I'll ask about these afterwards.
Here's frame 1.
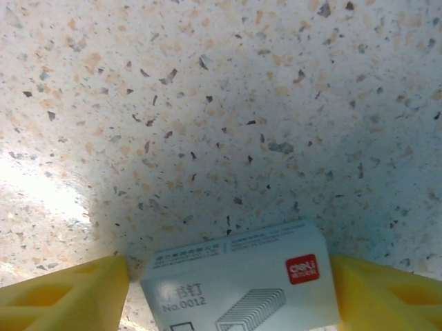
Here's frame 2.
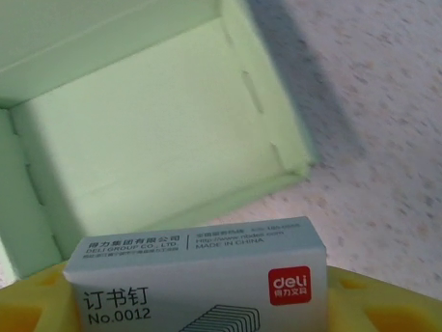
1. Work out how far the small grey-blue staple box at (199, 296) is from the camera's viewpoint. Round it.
3 in
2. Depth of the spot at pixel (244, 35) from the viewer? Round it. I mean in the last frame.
7 in
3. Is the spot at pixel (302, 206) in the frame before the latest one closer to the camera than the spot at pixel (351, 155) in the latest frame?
Yes
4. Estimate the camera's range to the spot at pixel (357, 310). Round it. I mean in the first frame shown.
3 in
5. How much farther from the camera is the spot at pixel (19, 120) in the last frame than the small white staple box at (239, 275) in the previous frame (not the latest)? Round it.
6 in
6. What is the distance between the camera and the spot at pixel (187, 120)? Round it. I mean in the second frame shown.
9 in
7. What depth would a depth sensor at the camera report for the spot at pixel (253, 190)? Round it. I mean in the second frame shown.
8 in
